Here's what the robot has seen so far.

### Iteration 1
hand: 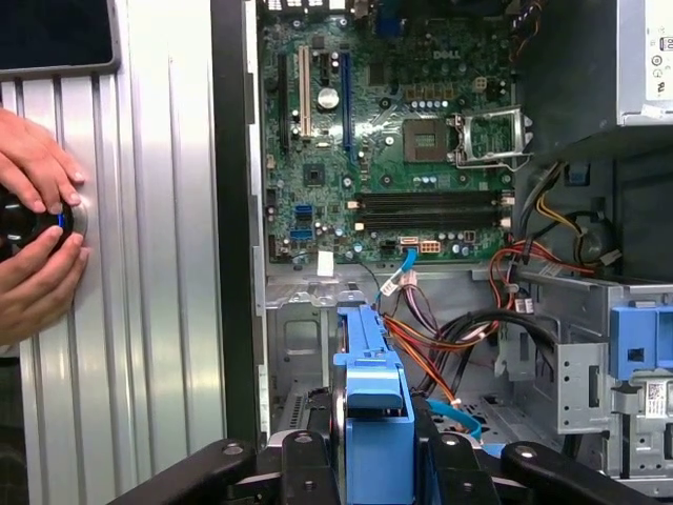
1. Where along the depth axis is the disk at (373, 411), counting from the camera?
12.9 cm.
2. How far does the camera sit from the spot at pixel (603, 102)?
28.1 cm.

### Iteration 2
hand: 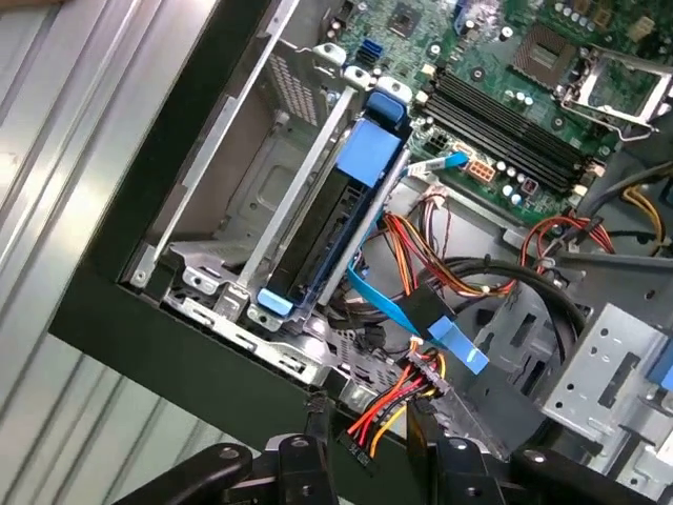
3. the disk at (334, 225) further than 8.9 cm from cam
Yes.
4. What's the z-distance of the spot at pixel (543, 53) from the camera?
32.5 cm.
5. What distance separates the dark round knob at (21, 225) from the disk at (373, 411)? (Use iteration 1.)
40.4 cm.

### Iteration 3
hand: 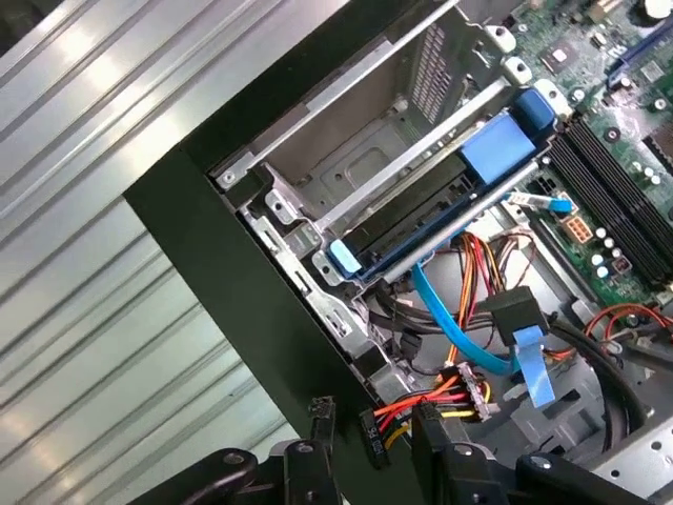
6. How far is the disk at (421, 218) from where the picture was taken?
18.8 cm.
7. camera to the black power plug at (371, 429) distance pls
15.6 cm.
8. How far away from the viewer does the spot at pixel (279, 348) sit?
17.5 cm.

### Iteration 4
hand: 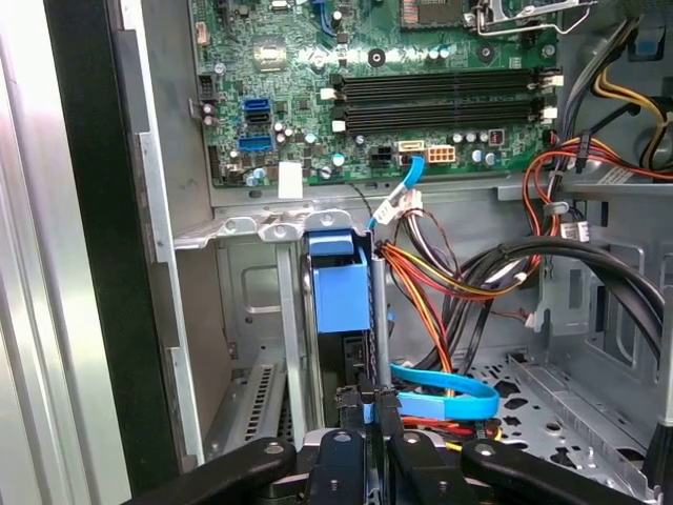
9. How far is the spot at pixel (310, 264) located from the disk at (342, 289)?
1.6 cm.
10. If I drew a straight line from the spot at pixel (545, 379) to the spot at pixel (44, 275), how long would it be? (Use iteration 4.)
38.3 cm.

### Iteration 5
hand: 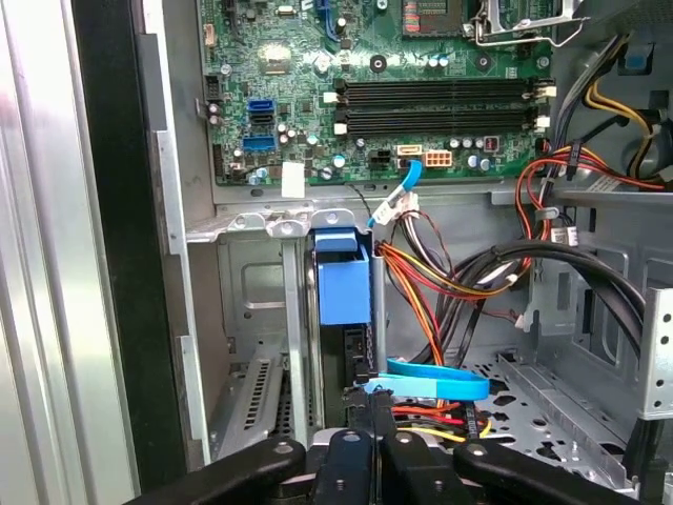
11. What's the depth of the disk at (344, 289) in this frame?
17.0 cm.
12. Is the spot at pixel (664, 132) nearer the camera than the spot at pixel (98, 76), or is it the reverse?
The spot at pixel (98, 76).
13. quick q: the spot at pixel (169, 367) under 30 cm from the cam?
Yes.
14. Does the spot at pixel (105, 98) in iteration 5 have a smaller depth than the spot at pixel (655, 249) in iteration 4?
Yes.
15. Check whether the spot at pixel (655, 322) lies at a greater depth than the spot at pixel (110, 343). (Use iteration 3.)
No.
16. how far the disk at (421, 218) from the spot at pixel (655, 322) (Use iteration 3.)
22.4 cm.
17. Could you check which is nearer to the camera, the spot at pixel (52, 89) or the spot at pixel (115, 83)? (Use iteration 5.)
The spot at pixel (115, 83).
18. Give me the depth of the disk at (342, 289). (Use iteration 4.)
16.2 cm.
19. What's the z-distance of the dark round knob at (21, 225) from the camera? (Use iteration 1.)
38.2 cm.
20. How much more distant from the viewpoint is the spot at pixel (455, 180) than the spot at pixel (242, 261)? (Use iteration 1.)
15.3 cm.
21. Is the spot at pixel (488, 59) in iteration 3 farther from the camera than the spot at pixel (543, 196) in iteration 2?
No.
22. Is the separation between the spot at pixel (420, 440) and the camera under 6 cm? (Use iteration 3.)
No.
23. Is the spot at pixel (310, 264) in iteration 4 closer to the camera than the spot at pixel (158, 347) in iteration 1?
Yes.
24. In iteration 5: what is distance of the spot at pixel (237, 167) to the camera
28.7 cm.
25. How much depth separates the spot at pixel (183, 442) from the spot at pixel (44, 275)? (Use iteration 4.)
15.4 cm.
